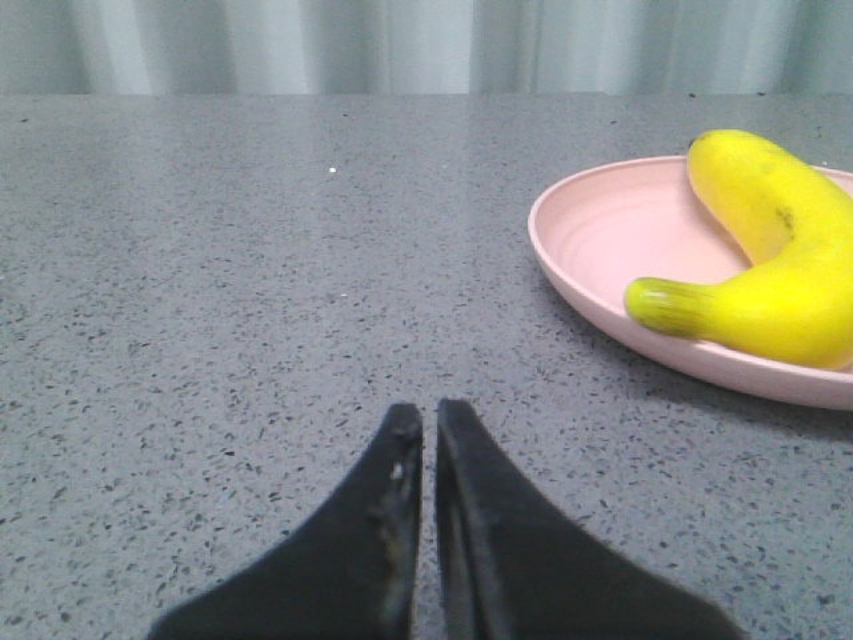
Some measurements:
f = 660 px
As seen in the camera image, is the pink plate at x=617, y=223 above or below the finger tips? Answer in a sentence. The pink plate at x=617, y=223 appears above the finger tips in the camera image.
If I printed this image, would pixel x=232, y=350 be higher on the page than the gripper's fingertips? Yes.
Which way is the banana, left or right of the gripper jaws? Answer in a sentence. Relative to the end effector, the banana falls on the right.
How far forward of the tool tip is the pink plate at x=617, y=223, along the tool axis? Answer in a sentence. The remaining forward travel before the fingers are even with the pink plate is 23 centimetres.
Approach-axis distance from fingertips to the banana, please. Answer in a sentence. The forward offset of the banana from the gripper's fingertips along the gripper's pointing direction is 9 centimetres.
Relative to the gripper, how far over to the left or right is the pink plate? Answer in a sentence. To be in line with the pink plate, the fingertips should slide 10 centimetres to the right.
